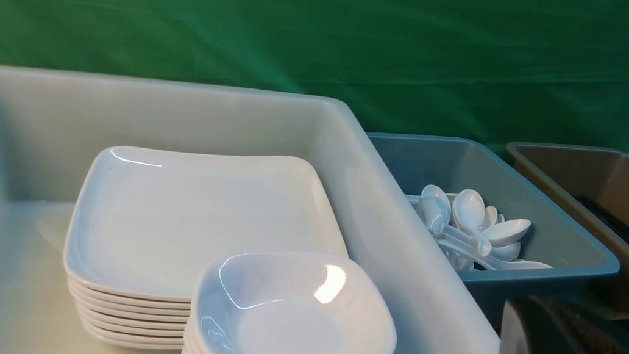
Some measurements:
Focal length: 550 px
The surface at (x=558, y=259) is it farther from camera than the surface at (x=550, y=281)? Yes.
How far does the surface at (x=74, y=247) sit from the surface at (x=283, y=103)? 273 mm.
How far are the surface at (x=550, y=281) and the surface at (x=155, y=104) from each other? 434 mm.
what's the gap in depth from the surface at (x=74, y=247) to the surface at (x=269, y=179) 156 mm.
